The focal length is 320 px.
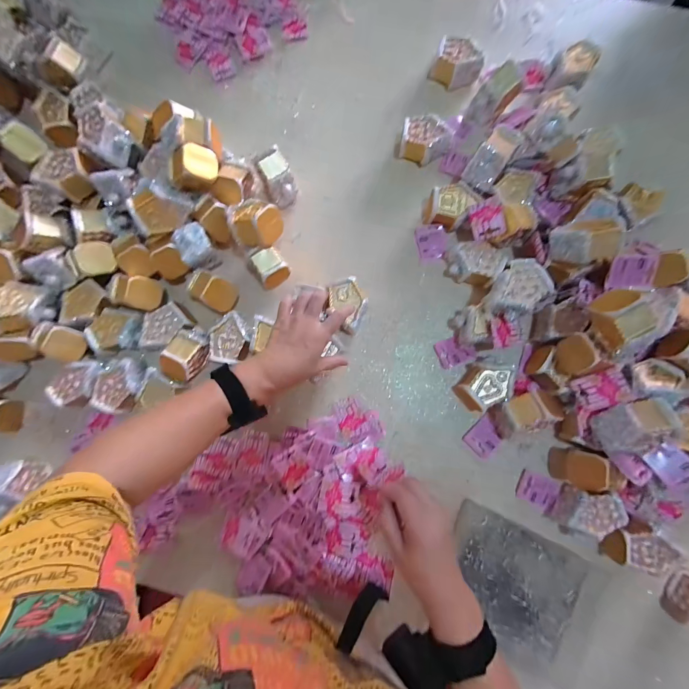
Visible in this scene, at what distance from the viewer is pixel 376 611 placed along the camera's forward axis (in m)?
0.51

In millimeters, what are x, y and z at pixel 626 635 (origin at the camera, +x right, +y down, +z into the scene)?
(408, 421, 469)

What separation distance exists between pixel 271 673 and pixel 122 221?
61.3cm

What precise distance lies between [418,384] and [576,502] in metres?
0.28

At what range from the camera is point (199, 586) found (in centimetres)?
51.7

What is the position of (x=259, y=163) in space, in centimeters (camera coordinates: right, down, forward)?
(-13.6, -28.8, 51.6)

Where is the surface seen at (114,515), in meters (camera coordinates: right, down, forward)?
(-0.182, 0.135, 0.256)

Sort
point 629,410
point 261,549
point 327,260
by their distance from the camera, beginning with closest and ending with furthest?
point 629,410, point 261,549, point 327,260

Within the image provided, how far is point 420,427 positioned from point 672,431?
1.030 ft

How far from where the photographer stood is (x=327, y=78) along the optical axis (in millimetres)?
602

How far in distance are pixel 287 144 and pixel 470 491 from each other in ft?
2.20

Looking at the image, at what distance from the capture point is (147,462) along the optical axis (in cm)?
29.8

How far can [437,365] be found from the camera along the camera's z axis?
1.754ft

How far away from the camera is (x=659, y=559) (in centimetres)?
45.0

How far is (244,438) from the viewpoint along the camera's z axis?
1.668 feet

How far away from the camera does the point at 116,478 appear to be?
0.28 m

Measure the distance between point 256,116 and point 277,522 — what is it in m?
0.69

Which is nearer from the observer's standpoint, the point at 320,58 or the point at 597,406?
the point at 597,406

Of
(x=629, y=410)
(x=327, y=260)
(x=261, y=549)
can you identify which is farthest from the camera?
(x=327, y=260)

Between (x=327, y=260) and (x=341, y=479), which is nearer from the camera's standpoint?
(x=341, y=479)

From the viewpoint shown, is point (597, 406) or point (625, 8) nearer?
point (597, 406)

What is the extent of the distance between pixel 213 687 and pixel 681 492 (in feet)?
1.97

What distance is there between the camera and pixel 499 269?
50.6 cm
